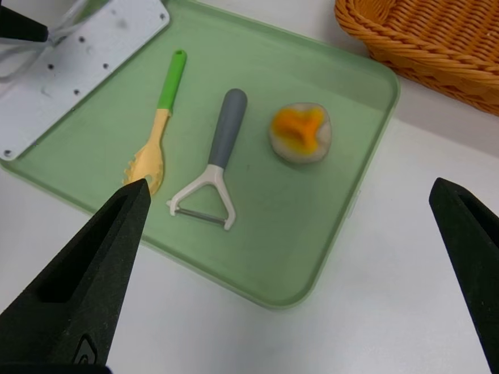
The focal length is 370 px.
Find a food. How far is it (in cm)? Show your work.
Location: (300, 129)
Edge pixels: (269, 133), (331, 133)
Size in pixels = 331 - 269 = 62 px
True size ≈ 5.8 cm
Depth = focal length × true size / size in pixels = 370 × 5.8 / 62 = 34.6 cm
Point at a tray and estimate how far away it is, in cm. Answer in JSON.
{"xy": [262, 258], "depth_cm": 34.9}
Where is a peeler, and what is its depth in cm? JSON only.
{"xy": [235, 100], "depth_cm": 37.1}
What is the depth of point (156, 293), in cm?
35.4
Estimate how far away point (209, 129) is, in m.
0.390
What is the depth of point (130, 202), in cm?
10.4
